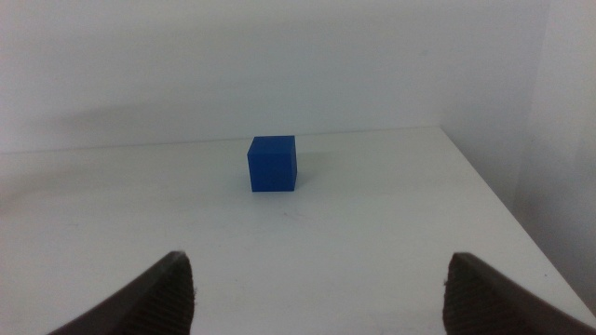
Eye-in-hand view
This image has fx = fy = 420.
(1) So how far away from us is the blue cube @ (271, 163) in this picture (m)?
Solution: Roughly 0.474 meters.
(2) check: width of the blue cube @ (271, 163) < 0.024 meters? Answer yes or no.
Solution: No.
